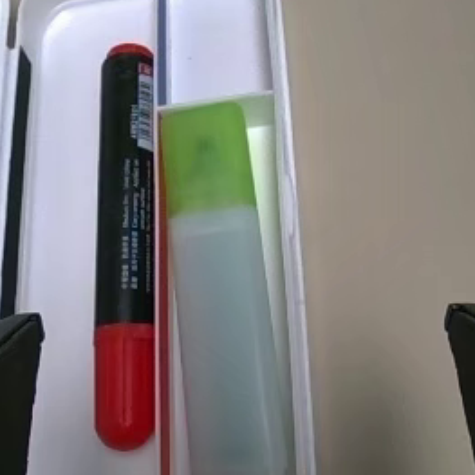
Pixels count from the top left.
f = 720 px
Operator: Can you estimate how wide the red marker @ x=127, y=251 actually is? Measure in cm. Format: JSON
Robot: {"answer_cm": 1.6}
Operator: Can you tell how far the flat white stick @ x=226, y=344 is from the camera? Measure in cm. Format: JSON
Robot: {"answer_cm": 19.3}
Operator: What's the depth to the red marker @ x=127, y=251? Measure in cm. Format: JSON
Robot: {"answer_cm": 19.9}
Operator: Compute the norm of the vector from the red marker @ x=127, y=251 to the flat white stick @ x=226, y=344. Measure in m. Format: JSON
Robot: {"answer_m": 0.038}
